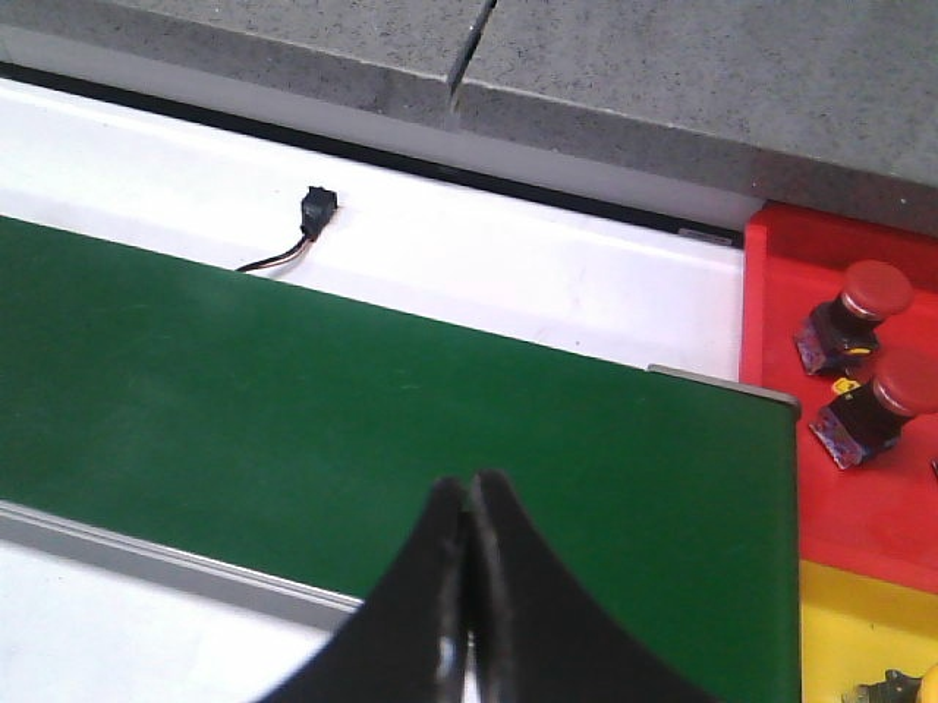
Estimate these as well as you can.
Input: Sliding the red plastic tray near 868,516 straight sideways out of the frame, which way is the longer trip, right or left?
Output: Left.
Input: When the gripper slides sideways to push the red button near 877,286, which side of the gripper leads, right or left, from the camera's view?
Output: Right.
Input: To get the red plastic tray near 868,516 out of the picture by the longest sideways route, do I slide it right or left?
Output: Left.
